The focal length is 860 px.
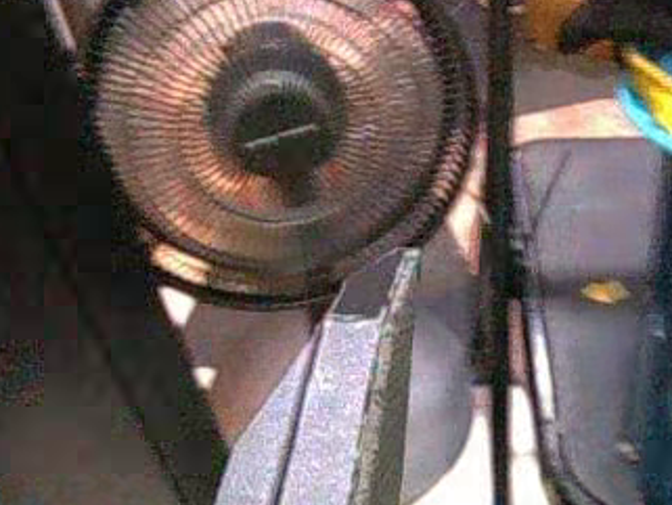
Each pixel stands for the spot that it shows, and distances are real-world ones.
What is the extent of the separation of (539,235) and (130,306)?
0.31 metres

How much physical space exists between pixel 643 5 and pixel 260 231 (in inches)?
19.84

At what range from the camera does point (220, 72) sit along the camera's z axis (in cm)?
68.4

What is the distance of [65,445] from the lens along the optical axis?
0.57 m

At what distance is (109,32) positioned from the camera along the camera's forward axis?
67.7 cm

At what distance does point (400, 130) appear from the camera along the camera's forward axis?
0.71 m

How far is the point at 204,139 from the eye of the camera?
710 millimetres

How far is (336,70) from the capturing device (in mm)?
680

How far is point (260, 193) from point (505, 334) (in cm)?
23.7

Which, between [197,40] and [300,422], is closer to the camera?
[300,422]

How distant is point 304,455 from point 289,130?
2.039 ft

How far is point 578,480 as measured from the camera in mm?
522

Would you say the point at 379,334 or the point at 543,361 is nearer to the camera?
the point at 379,334

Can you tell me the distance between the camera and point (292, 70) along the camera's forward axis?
0.68 meters

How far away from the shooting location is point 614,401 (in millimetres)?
567

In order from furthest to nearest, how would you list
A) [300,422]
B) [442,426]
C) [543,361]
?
[442,426] → [543,361] → [300,422]

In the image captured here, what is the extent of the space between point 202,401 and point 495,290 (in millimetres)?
289

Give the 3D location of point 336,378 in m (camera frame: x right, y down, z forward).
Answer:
(0.000, 0.012, 0.085)

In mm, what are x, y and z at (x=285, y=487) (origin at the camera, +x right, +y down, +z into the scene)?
(-4, 20, 76)

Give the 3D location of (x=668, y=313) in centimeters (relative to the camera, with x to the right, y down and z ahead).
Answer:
(17.0, 3.2, 42.2)

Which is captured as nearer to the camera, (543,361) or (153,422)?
(543,361)

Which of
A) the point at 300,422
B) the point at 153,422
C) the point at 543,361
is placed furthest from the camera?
the point at 153,422

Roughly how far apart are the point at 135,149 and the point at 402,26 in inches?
9.31
